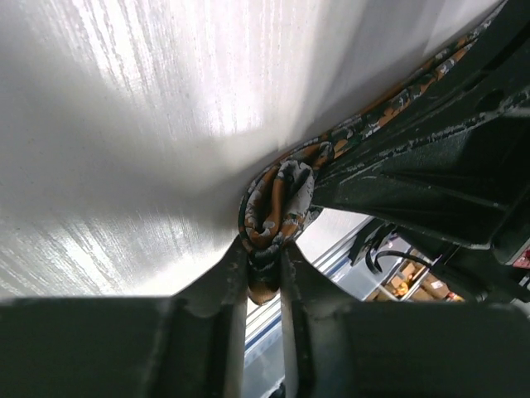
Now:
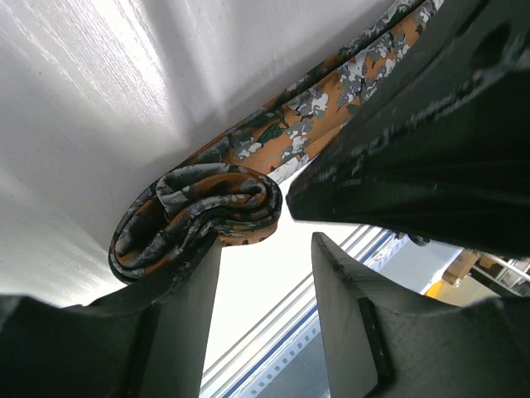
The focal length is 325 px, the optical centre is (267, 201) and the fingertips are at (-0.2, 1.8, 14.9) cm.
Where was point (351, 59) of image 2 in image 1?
[406, 88]
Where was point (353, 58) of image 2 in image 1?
[407, 87]
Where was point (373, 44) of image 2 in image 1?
[419, 81]
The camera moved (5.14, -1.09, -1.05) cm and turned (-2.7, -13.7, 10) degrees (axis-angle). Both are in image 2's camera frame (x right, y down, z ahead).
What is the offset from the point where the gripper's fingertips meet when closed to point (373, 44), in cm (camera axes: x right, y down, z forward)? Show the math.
Same point in image 1: (419, 81)
Lens distortion: small
Corrected for the turn = (419, 81) rotated by (2.7, 13.7, -10) degrees = (502, 6)
Shift in x = 502 − 373 = 129 px
Pixels from centre = 502 − 267 = 235 px
Depth = (focal length × move right − pixels from centre × move ahead) / shift = (325 × 5.14 − 235 × (-1.05)) / 129 = (1670.5 − (-246.75)) / 129 = 1917.25 / 129 = 14.9 cm
Right of the camera = (x − centre x) × depth / focal length = (373 − 267) × 14.9 / 325 = 4.9 cm
Down from the camera = (y − centre y) × depth / focal length = (44 − 201) × 14.9 / 325 = -7.2 cm
From the fingertips = (right, down, depth) − fingertips = (4.9, -7.2, 14.9) − (-0.2, 1.8, 14.9) = (5.1, -9.0, 0.0) cm
Between the fingers? no
